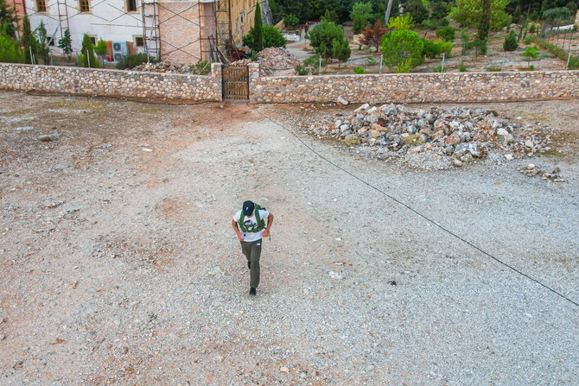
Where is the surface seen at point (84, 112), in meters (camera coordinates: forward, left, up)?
(17.71, 7.22, 2.82)

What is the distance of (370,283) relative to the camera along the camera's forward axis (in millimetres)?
8507

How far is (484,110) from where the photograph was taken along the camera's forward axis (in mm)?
17599

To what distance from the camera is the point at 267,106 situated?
19.5 meters

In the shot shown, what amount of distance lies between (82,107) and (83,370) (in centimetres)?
1405

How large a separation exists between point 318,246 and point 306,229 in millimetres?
741

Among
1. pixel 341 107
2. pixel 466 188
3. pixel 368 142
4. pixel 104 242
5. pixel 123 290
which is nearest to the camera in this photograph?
pixel 123 290

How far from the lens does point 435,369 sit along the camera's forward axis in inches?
261

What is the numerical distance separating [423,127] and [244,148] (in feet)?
17.5

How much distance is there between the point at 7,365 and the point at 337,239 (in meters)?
5.95

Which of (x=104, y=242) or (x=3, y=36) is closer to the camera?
(x=104, y=242)

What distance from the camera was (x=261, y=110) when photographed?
62.5ft

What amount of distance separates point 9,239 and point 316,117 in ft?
36.9

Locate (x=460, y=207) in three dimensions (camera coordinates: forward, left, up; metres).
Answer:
(11.59, -3.76, -0.33)

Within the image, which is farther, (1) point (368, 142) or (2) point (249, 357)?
(1) point (368, 142)

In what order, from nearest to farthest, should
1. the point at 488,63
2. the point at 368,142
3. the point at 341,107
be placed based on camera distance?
the point at 368,142 → the point at 341,107 → the point at 488,63

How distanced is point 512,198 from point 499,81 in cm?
879

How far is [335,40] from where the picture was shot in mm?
26245

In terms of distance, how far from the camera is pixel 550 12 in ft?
135

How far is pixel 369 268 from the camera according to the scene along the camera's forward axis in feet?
29.4

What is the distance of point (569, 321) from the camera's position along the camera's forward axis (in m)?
7.71

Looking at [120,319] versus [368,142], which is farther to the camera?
[368,142]

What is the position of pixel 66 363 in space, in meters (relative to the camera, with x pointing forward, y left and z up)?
(6.38, 2.88, -2.21)
